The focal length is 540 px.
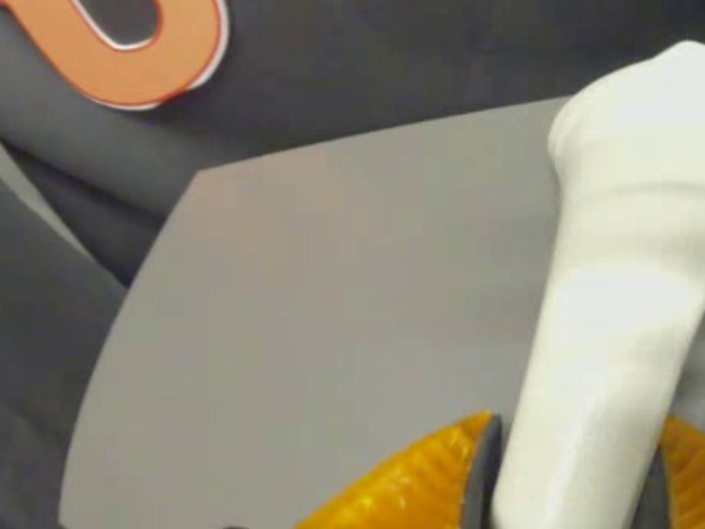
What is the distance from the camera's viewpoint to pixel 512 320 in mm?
147

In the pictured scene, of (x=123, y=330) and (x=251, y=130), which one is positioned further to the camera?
(x=251, y=130)

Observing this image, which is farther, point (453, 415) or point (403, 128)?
point (403, 128)

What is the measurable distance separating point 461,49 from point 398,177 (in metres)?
0.237

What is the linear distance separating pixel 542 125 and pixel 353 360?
0.119m

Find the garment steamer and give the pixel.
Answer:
[639, 296]

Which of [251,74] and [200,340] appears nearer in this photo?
[200,340]

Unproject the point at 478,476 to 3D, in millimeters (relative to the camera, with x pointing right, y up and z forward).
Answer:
(23, -54, 108)

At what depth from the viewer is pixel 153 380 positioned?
0.725 ft

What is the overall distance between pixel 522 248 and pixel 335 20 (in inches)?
12.93

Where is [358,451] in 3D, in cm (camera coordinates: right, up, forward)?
(-0.3, -6.2, 15.0)

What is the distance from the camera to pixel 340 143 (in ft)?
0.816

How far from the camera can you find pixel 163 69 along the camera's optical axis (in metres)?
0.484

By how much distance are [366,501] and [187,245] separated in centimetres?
19.6

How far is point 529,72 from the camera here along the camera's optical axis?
1.244 ft

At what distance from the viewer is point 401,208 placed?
199mm

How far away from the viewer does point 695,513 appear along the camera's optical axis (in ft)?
0.253

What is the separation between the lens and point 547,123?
0.185 metres
